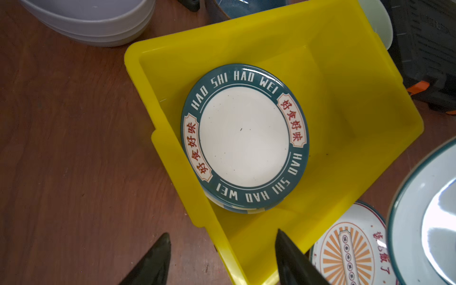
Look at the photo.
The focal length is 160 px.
in the photo, which way should the gripper shift sideways to get out of the way of the teal-rimmed printed plate at pixel x=244, y=135?

left

From the wrist camera's view, toward which side should the blue-white striped plate at pixel x=246, y=211 be moved to get in line with the gripper?

left

Which vertical direction in the image is the teal-rimmed printed plate at pixel x=244, y=135 from the blue-white striped plate at pixel x=246, y=211? Answer up or down.

up

